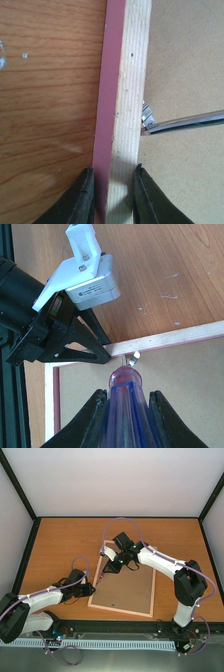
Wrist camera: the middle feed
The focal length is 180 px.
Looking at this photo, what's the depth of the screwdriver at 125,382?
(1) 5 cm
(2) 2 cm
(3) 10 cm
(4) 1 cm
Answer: (3)
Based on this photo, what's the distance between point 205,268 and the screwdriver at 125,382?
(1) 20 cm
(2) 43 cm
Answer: (1)
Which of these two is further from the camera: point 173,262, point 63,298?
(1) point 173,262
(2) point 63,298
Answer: (1)
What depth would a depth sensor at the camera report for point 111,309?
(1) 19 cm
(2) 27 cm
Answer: (2)
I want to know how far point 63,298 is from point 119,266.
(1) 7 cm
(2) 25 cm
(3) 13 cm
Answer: (3)
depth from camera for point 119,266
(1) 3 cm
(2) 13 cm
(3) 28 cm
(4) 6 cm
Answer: (3)
